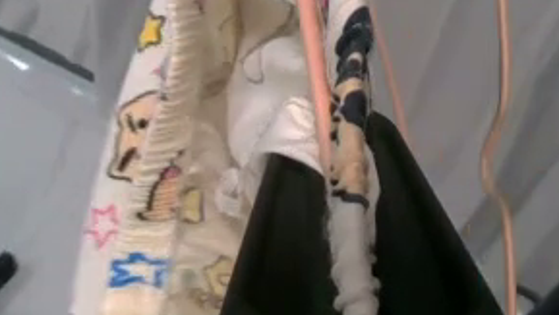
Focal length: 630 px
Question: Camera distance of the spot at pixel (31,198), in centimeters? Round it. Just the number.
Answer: 128

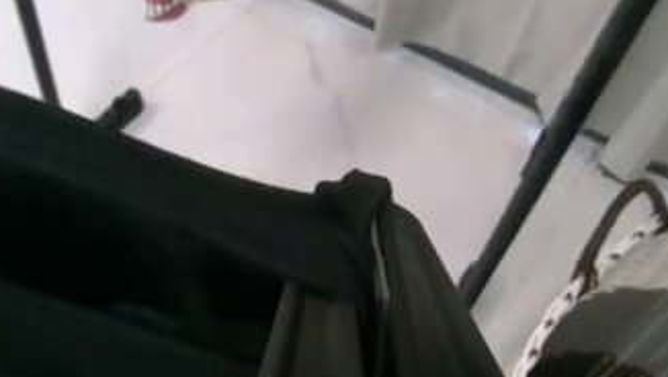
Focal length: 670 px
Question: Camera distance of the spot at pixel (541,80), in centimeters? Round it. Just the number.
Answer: 135

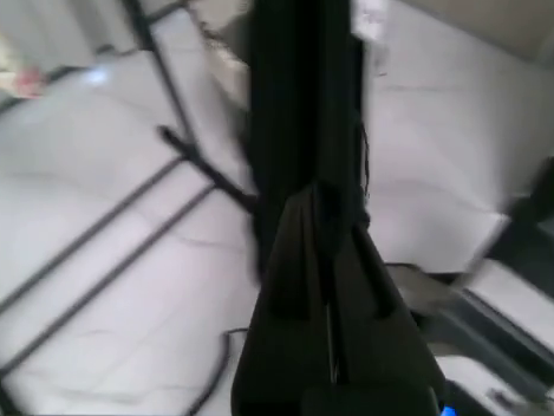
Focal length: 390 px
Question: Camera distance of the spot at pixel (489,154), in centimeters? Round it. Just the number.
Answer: 108

